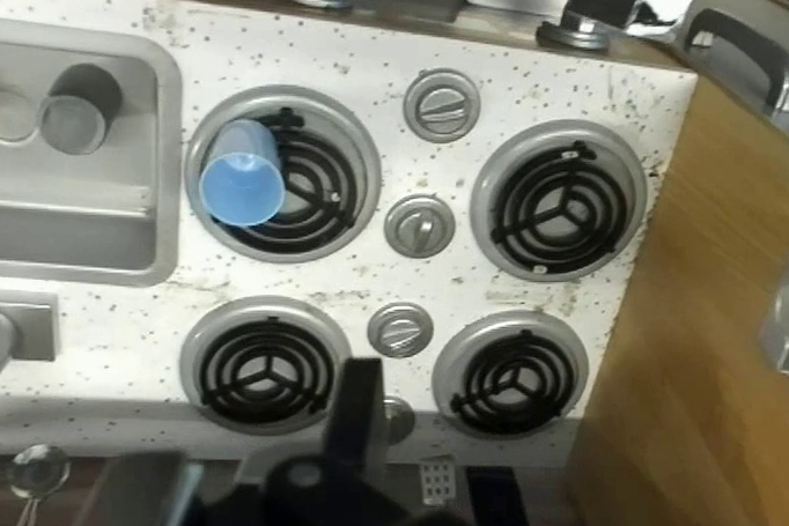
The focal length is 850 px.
**Question:** If you covered the right half of this photo with your hand, would most of the burner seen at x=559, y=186 still be visible?
**Answer:** no

**Question:** Would the gripper need to open wider for the blue cup than for the burner?
**Answer:** no

**Question:** If you sort the blue cup and the burner by x ascending, which is at index 0, the burner or the blue cup?
**Answer:** the blue cup

**Question:** Is it true that the blue cup is anywhere but the left half of the image?
**Answer:** no

